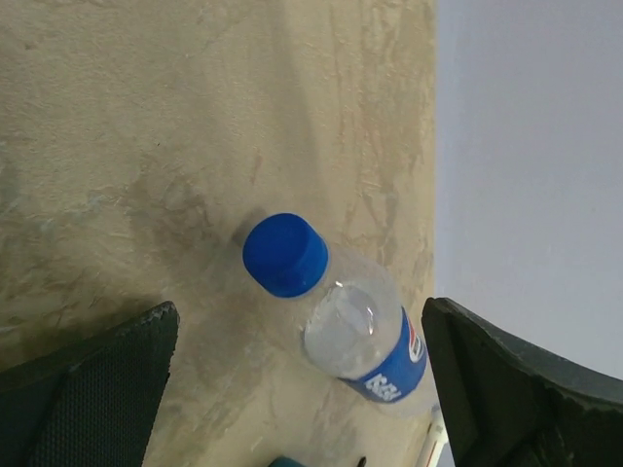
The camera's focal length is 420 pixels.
Seen from the wrist camera, the bottle is offset from the fingertips by 2.2 cm to the right.
The bottle lies at roughly 20.7 cm from the camera.
